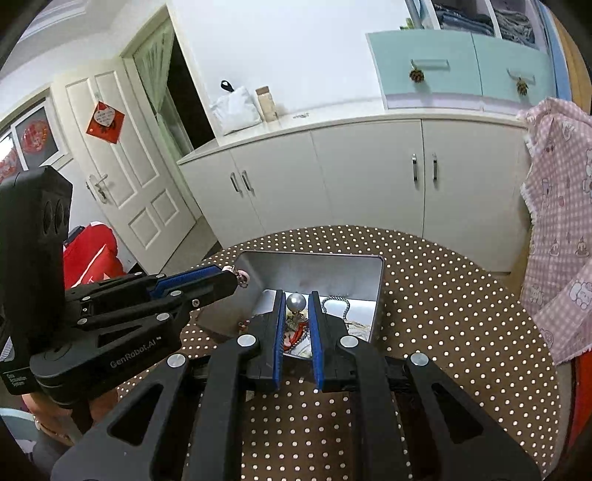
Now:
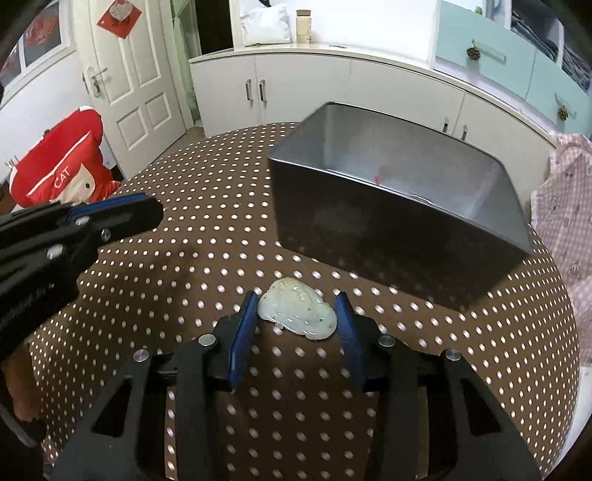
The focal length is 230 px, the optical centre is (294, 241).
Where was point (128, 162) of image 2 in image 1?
[148, 260]
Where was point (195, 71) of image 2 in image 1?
[185, 172]
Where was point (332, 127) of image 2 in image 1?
[251, 266]
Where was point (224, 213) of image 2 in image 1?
[201, 336]
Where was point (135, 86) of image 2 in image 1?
[137, 187]
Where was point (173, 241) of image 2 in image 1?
hidden
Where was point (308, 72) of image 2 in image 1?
[278, 155]
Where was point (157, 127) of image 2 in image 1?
[167, 223]
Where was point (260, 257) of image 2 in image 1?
hidden
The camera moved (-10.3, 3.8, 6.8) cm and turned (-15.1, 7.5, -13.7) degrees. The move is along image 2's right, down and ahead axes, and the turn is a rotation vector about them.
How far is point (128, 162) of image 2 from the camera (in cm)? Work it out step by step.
Match in image 1: (148, 260)
Lens distortion: too large to triangulate
Depth by eye ≈ 134.8 cm
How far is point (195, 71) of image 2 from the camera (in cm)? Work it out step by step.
Match in image 1: (185, 172)
Lens distortion: too large to triangulate
Depth by eye ≈ 79.1 cm
